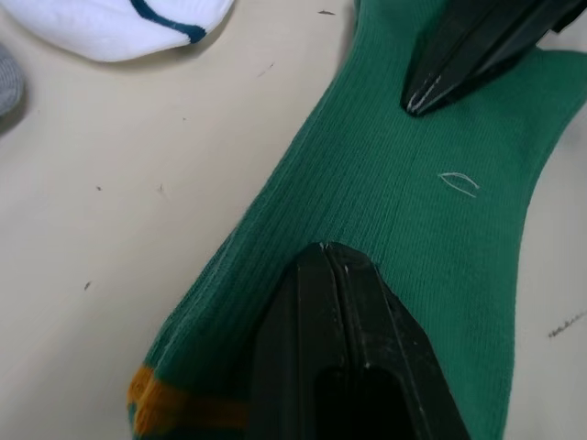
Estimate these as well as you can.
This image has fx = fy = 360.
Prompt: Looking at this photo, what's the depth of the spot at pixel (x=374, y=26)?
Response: 5.5 in

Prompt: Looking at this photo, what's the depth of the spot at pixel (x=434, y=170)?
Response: 4.7 in

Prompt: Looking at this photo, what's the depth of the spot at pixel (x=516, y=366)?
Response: 4.1 in

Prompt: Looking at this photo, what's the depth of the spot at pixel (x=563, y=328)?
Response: 4.4 in

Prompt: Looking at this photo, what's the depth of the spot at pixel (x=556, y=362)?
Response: 4.2 in

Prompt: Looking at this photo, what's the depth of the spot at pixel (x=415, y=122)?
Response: 5.0 in

